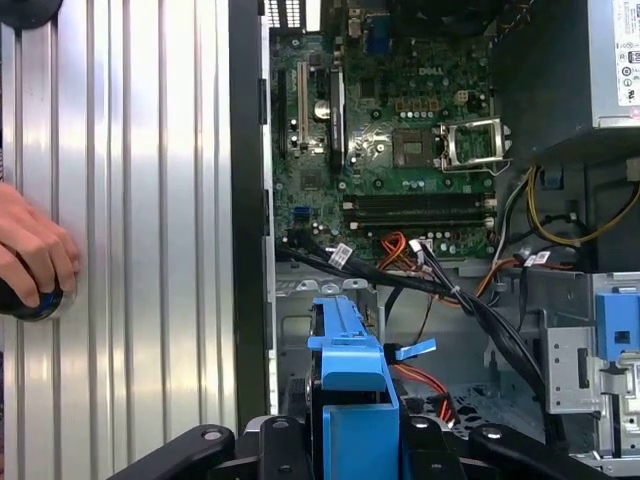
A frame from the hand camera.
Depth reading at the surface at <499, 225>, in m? about 0.427 m
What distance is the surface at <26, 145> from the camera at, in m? about 0.433 m
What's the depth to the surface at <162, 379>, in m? about 0.432 m
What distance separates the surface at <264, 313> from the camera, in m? about 0.265 m
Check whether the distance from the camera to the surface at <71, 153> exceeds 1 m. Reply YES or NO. NO
